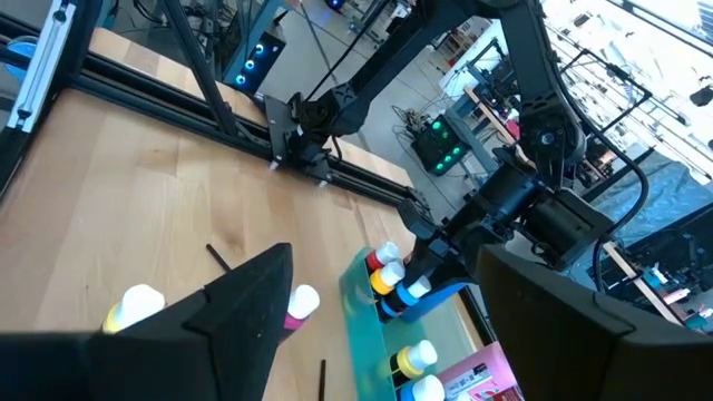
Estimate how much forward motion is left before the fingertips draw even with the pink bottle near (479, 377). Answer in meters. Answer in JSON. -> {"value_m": 0.231}
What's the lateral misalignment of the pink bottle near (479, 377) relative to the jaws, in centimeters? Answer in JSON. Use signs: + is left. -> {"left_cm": -13.8}
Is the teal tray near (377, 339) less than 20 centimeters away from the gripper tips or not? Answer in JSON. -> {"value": false}
